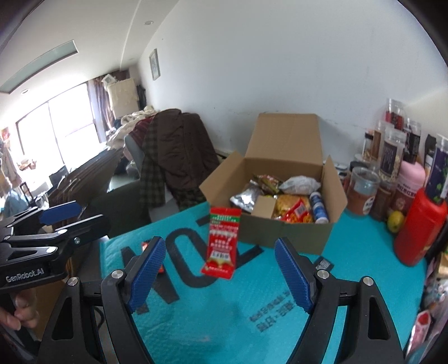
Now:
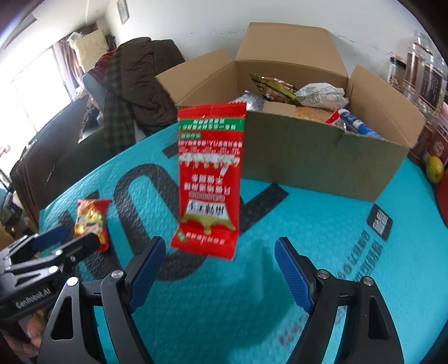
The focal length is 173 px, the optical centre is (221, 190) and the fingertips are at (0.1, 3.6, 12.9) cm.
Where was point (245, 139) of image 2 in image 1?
[240, 226]
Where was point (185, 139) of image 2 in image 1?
[213, 223]
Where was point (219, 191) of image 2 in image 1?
[227, 247]
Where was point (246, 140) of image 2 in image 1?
[241, 224]
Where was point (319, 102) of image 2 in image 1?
[295, 192]
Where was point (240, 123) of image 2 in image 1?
[238, 219]
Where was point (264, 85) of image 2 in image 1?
[260, 181]
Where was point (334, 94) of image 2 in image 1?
[304, 186]
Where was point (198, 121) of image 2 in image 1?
[219, 216]
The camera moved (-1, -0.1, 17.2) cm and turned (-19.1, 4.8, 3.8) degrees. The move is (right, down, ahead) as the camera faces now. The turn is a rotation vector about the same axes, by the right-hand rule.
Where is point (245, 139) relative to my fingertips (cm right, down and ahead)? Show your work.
Match in image 1: (240, 226)
Lens distortion: too large to triangulate
Estimated depth ≈ 14.4 cm
Right of the camera ≈ 2.1 cm
Down from the camera ≈ -4.4 cm
Offset = (right, down, depth) − fingertips = (2.1, -4.4, 14.4) − (0.1, 3.6, 12.9) = (2.0, -8.0, 1.5) cm
Between the fingers? no
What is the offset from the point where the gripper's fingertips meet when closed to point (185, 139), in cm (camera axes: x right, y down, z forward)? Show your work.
Match in image 1: (213, 223)
Lens distortion: too large to triangulate
Estimated depth ≈ 13.4 cm
Right of the camera ≈ -2.9 cm
Down from the camera ≈ -4.2 cm
Offset = (right, down, depth) − fingertips = (-2.9, -4.2, 13.4) − (0.1, 3.6, 12.9) = (-3.0, -7.8, 0.5) cm
Between the fingers? no
